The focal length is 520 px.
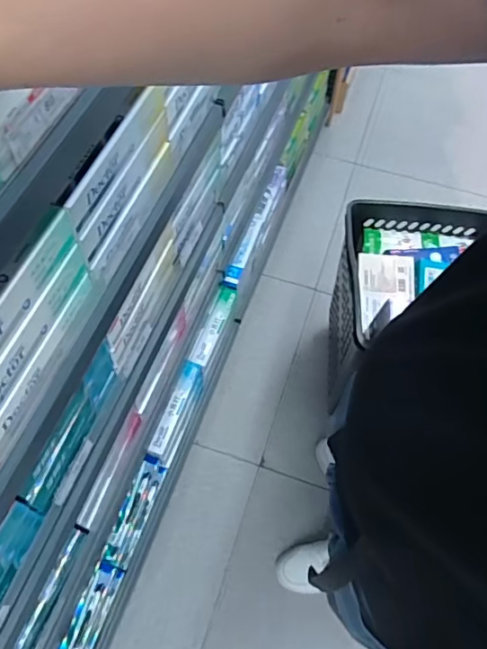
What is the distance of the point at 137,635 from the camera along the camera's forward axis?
1170 mm

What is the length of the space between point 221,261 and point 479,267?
0.949 m

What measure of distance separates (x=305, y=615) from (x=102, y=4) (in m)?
1.264

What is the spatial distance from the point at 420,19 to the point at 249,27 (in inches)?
3.58

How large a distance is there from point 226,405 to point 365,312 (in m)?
0.567

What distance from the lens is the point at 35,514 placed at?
2.323ft

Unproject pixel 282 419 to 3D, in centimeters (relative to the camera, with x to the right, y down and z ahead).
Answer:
(10.9, 26.5, 144.3)

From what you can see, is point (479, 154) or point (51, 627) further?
point (479, 154)

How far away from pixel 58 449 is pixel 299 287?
107.2 centimetres

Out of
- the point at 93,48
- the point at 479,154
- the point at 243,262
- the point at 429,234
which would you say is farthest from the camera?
the point at 479,154

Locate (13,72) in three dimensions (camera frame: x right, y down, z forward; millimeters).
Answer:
(-127, -139, 285)

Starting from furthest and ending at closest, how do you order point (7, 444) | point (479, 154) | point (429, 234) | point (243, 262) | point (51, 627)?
point (479, 154) → point (243, 262) → point (429, 234) → point (51, 627) → point (7, 444)

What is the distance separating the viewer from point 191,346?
1210mm

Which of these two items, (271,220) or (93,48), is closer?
(93,48)

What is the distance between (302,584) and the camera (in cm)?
119.9

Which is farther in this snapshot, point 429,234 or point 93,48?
point 429,234

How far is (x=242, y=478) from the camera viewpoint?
1.344 meters

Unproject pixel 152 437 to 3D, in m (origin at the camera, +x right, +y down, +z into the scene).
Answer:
(-0.196, 0.242, 1.109)

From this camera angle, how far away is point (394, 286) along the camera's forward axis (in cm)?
103.7

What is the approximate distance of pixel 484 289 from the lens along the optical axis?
1.181 feet

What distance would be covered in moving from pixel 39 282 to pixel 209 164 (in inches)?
22.29

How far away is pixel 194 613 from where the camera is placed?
120.3cm

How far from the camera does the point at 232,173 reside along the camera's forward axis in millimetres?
1089
